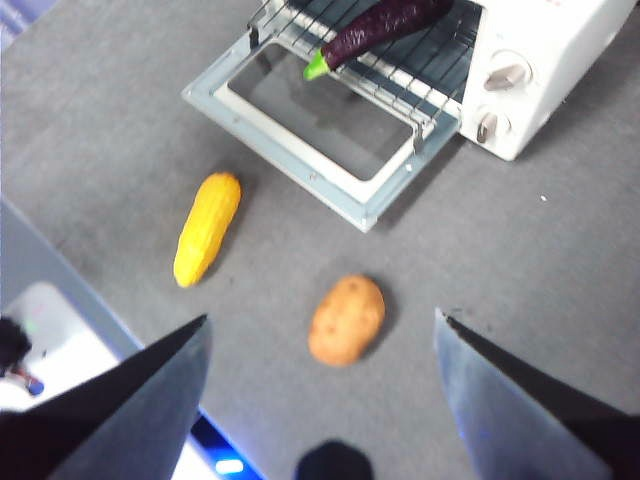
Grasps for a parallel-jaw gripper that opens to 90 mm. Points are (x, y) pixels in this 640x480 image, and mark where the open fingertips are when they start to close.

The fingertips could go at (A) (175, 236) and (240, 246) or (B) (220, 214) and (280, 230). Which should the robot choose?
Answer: A

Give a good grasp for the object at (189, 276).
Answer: [[179, 223], [244, 239]]

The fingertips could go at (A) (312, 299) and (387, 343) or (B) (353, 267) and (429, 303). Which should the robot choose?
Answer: A

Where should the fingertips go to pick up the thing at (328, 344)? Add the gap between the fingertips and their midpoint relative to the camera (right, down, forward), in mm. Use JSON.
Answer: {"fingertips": [[313, 302], [385, 341]], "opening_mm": 82, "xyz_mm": [21, 83, 449]}

